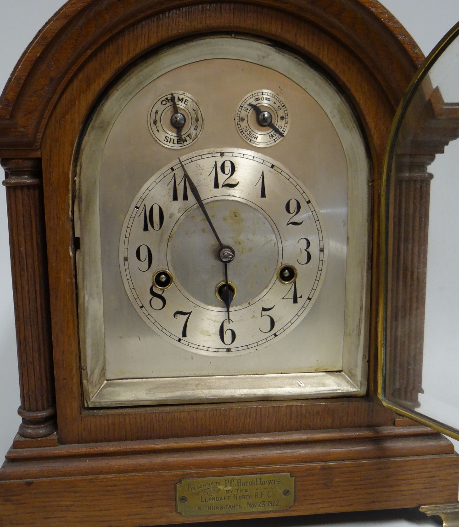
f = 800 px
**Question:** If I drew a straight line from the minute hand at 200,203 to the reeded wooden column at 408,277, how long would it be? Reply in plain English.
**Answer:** ~15.8 centimetres

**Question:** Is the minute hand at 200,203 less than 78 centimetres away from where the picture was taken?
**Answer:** yes

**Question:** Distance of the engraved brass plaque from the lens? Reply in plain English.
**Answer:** 57.4 centimetres, roughly.

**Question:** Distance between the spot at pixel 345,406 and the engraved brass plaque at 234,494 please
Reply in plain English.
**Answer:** roughly 10.3 centimetres

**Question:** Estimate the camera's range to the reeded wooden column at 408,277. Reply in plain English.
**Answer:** 57.2 centimetres from the camera.

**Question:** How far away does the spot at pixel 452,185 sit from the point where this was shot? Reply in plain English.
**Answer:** Depth: 54.5 centimetres.

